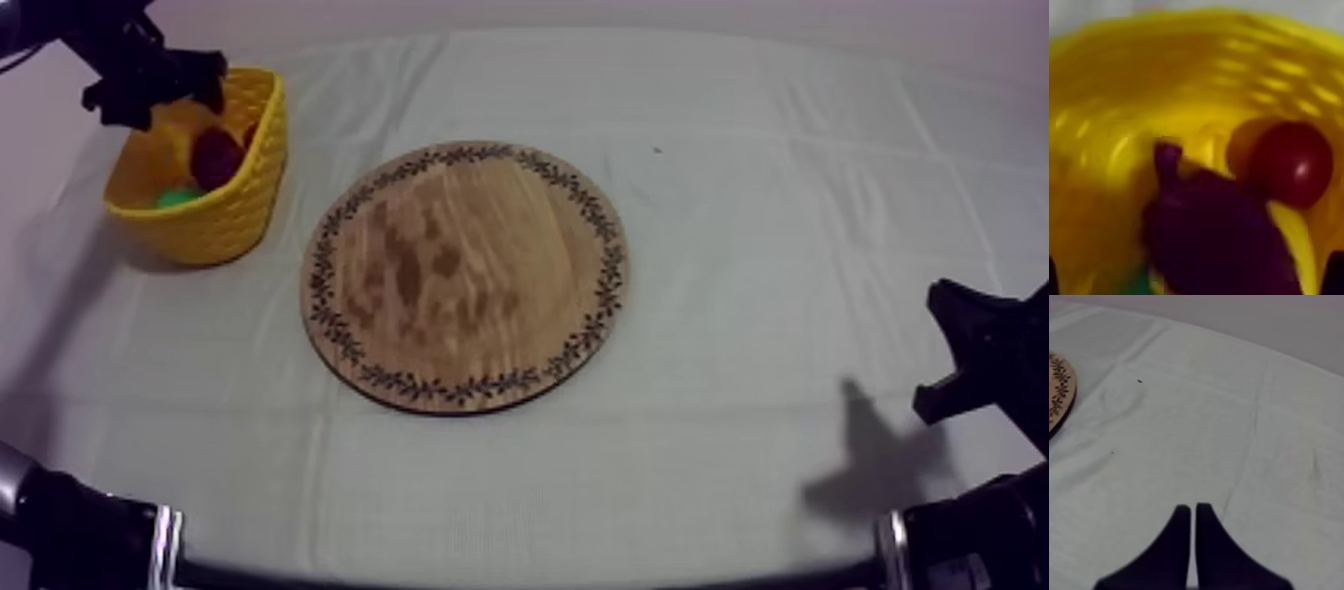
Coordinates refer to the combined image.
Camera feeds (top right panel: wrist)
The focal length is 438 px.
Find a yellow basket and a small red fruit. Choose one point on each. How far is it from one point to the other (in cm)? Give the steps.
Yellow basket: at (1086, 108), depth ≈ 21.6 cm
Small red fruit: at (1292, 162), depth ≈ 23.4 cm
Difference in the image plane ≈ 11.2 cm
Depth difference = 23.4 - 21.6 = 1.8 cm
Straight-line distance = √(difference in the image plane² + depth difference²) = √(11.2² + 1.8²) = 11.3 cm
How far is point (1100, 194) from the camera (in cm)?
24.6
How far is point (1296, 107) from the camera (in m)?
0.233
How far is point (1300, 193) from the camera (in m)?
0.236
